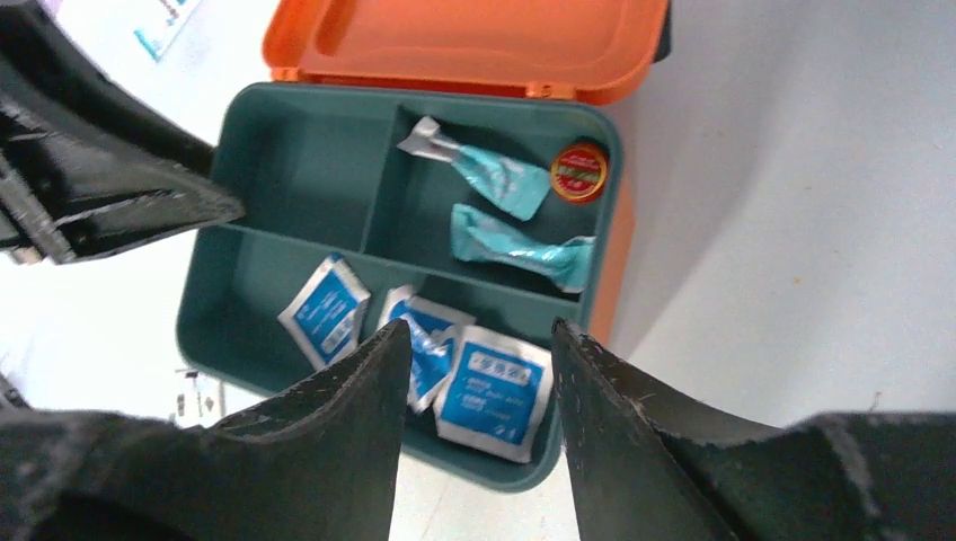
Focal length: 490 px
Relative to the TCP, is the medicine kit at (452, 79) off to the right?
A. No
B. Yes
A
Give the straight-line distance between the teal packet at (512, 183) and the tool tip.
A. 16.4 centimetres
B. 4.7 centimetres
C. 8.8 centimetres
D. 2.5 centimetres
C
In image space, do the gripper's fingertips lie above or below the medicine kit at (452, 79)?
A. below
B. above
A
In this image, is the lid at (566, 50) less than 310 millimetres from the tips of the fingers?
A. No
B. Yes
B
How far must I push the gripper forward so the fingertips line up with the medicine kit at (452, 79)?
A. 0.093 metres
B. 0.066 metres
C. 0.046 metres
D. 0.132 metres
D
